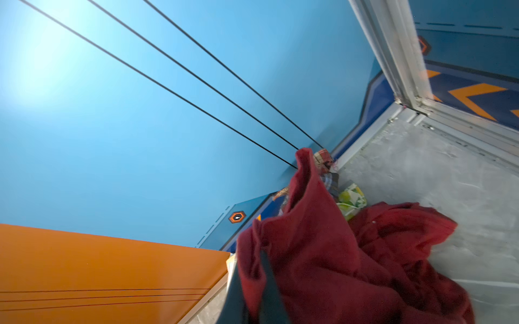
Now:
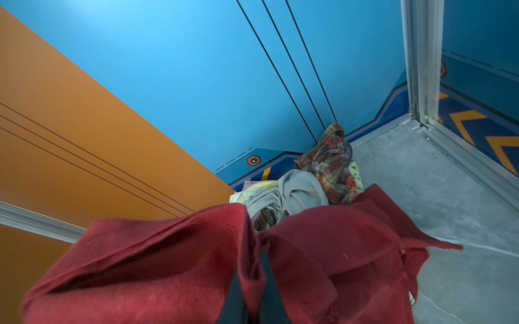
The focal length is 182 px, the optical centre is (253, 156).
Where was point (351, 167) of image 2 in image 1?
[351, 190]
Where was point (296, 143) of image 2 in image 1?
[277, 180]
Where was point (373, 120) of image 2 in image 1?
[357, 123]
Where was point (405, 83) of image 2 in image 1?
[380, 73]
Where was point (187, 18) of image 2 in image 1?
[69, 111]
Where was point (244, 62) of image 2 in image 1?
[172, 128]
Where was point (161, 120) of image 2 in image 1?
[103, 226]
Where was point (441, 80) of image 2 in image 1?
[424, 57]
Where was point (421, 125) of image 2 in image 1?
[417, 114]
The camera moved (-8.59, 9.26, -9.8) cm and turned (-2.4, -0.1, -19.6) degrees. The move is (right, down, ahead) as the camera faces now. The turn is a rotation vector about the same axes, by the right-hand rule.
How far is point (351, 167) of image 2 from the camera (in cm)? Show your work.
Match in image 1: (351, 190)
Lens distortion: small
Corrected for the turn = (351, 190) rotated by (2.4, 0.1, 19.6) degrees = (335, 213)
Disparity in y = 213 - 167 = 46 px
Pixels from centre = 213 - 156 = 57 px
Depth = (focal length · move down - pixels from centre · move ahead) / disparity = (182 · 9.26 - 57 · (-9.8)) / 46 = (1685.32 - (-558.6)) / 46 = 2243.92 / 46 = 48.8 cm
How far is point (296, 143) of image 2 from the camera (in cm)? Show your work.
Match in image 1: (277, 180)
Lens distortion: small
Corrected for the turn = (277, 180) rotated by (2.4, 0.1, 19.6) degrees = (269, 179)
Disparity in y = 179 - 143 = 36 px
Pixels from centre = 179 - 156 = 23 px
Depth = (focal length · move down - pixels from centre · move ahead) / disparity = (182 · 9.26 - 23 · (-9.8)) / 36 = (1685.32 - (-225.4)) / 36 = 1910.72 / 36 = 53.1 cm
